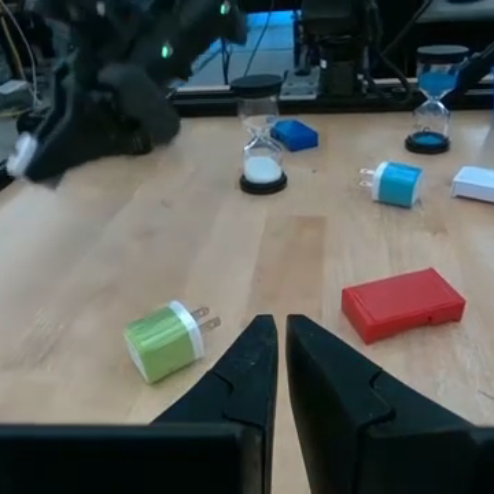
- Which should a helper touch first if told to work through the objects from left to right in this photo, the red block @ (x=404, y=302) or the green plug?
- The green plug.
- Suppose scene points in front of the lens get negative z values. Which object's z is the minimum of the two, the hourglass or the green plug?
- The hourglass.
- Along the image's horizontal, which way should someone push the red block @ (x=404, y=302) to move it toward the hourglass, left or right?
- Left.
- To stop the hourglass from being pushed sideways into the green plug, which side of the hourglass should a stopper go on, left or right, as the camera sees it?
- Left.
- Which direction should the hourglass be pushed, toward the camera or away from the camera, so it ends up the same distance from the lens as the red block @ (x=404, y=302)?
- Toward the camera.
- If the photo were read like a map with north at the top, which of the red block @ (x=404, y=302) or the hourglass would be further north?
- The hourglass.
